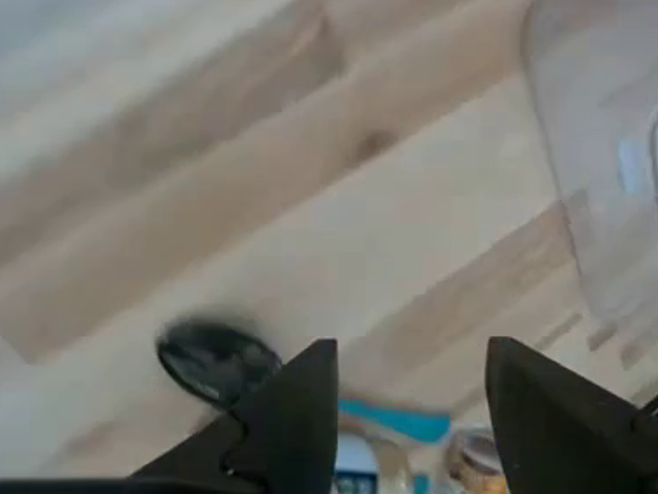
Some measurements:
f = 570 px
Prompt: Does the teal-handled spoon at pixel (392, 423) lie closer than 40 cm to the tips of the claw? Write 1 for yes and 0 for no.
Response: 1

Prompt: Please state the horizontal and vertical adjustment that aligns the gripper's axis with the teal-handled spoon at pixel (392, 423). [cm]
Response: 0.4 cm right and 15.8 cm down

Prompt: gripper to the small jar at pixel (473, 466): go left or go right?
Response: Right

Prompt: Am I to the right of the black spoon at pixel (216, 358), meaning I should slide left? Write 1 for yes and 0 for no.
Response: 1

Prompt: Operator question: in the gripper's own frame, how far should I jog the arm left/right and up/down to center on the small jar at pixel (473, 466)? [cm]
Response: 5.6 cm right and 19.2 cm down

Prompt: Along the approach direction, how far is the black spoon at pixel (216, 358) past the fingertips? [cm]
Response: Around 14.9 cm

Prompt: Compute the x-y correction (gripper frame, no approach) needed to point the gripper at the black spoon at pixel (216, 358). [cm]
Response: 8.6 cm left and 8.3 cm down

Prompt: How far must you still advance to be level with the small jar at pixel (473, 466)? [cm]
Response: Around 20.3 cm

